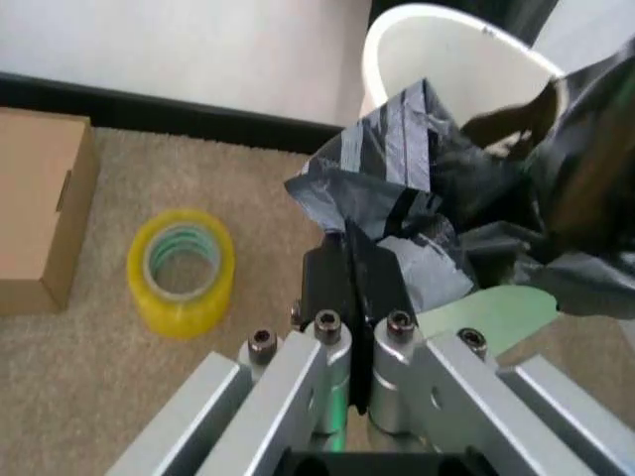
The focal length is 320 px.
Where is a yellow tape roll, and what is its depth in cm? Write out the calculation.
Pixel: (184, 316)
Edge pixels: (127, 273), (233, 273)
Span in pixels = 233 - 127 = 106 px
True span ≈ 11.6 cm
Depth = focal length × true span / span in pixels = 320 × 11.6 / 106 = 35.0 cm
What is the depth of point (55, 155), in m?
0.361
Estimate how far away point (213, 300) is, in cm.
36.8
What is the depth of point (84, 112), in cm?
42.0
